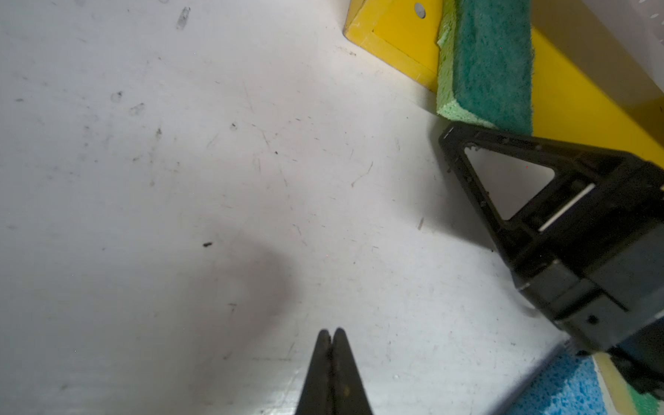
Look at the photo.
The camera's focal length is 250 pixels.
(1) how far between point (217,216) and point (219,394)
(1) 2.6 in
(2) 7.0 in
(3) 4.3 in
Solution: 1
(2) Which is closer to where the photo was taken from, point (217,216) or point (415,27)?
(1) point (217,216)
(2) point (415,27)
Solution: 1
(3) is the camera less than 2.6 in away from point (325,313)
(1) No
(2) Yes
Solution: 1
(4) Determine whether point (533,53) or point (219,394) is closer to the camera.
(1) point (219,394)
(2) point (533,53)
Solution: 1
